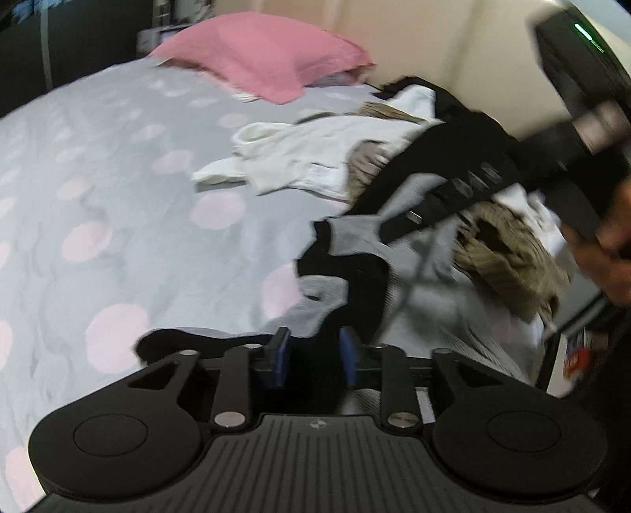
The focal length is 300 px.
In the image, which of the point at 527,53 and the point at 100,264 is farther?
the point at 527,53

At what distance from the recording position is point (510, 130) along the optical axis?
0.618 meters

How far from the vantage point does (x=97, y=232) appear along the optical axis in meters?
0.287

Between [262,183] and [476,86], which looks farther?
[476,86]

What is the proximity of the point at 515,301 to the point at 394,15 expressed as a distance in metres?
0.889

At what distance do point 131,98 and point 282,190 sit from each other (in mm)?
636

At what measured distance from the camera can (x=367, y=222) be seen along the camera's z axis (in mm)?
319

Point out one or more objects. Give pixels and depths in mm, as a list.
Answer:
- beige headboard (473, 47): 558 mm
- pink pillow (260, 51): 649 mm

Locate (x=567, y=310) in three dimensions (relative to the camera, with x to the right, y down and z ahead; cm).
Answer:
(88.1, 16.5, 74.6)

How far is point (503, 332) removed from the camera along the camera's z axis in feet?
0.943

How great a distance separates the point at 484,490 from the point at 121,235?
373 mm

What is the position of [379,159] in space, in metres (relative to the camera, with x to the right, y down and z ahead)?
(0.080, -0.134, 0.357)

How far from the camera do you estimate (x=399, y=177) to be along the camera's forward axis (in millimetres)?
329

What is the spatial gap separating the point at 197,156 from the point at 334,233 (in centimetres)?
27.8

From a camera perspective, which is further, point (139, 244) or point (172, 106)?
point (172, 106)

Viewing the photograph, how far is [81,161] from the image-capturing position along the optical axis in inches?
15.11

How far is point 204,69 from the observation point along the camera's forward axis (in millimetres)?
781

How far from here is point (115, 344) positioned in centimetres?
20.6
